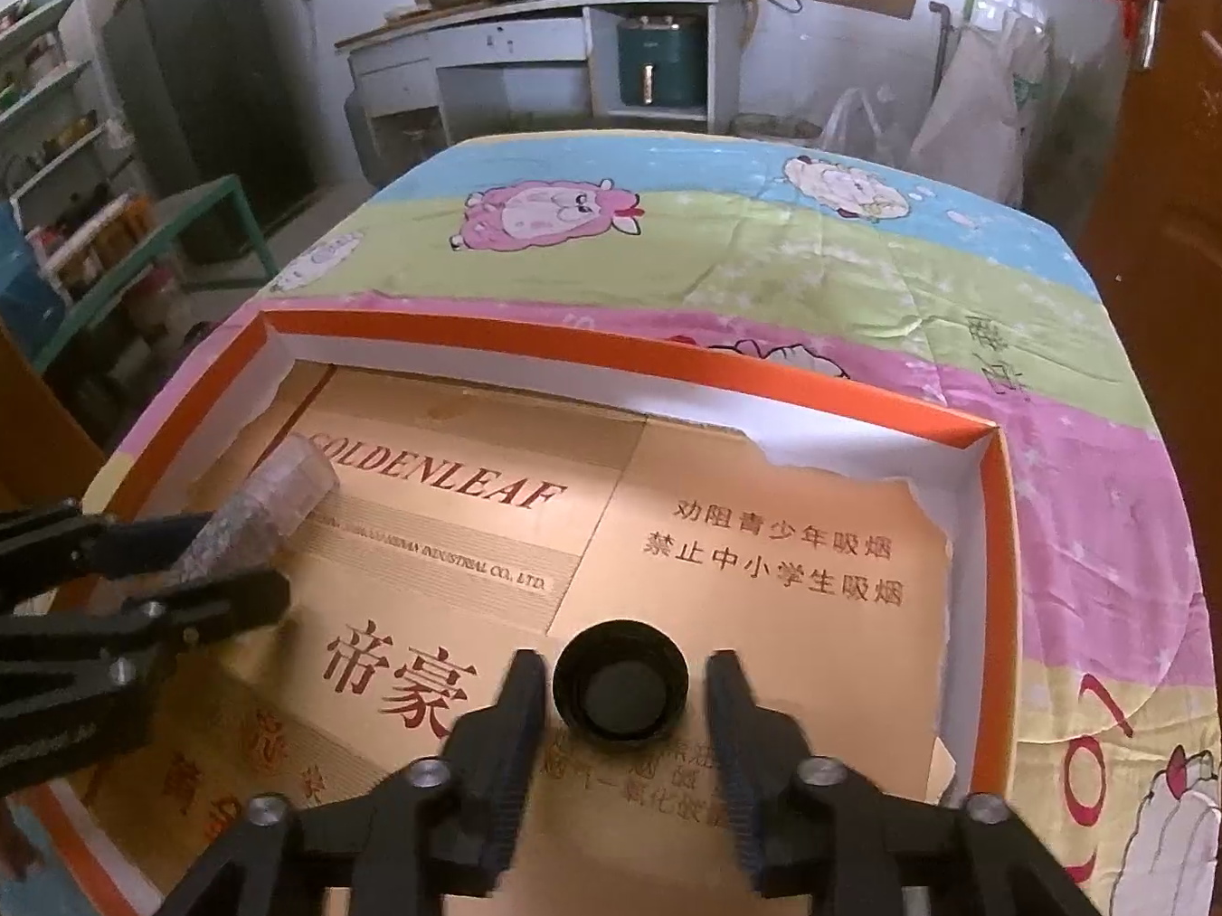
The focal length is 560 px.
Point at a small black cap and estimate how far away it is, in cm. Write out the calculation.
Pixel: (622, 679)
Edges: (620, 619), (620, 745)
Span in pixels = 745 - 619 = 126 px
Real span ≈ 2.9 cm
Depth = focal length · real span / span in pixels = 560 · 2.9 / 126 = 12.9 cm
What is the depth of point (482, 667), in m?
0.139
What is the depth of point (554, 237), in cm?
27.5
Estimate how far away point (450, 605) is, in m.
0.150
